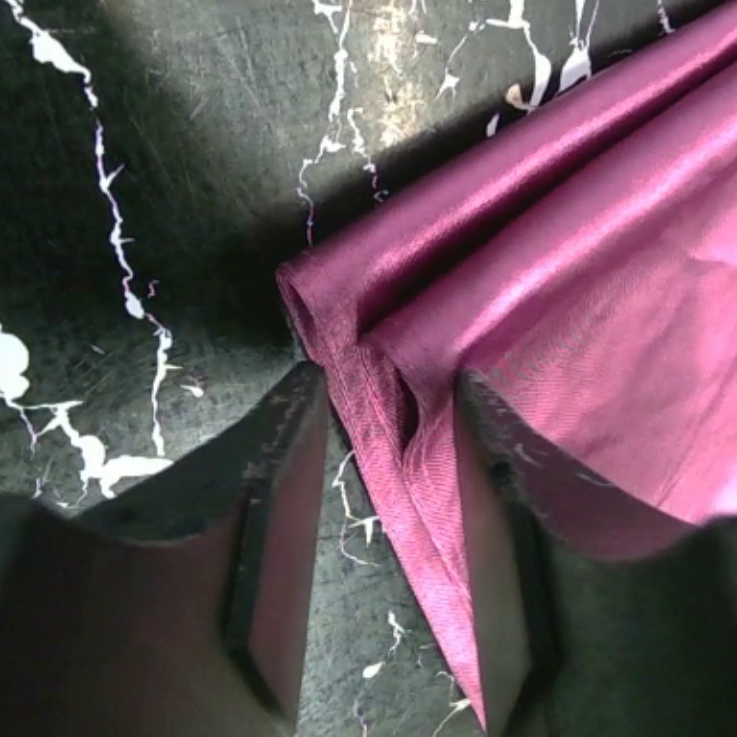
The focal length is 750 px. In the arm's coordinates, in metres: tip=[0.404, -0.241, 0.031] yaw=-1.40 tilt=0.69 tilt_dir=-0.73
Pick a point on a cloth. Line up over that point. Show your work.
Cloth: pixel (689, 265)
Going straight down, the gripper lands at: (375, 363)
Offset right in the image ≈ 0.107 m
Offset up in the image ≈ -0.005 m (measured in the arm's xy plane; from this camera angle, the point appears above the landing spot)
Image right, in the arm's axes = (cos(yaw), sin(yaw)) = (cos(-1.40), sin(-1.40)) = (0.170, -0.985)
Image up, in the arm's axes = (-sin(yaw), cos(yaw)) = (0.985, 0.170)
Move = offset right × image right + offset up × image up = 0.107 × (0.170, -0.985) + (-0.005) × (0.985, 0.170) = (0.013, -0.106) m
Goal = tip + move = (0.404, -0.241) + (0.013, -0.106) = (0.417, -0.347) m
Length of the move = √(0.013² + (-0.106)²) = 0.107 m
Lined up already (within 0.02 m)? 0.107 ≥ 0.02, so no
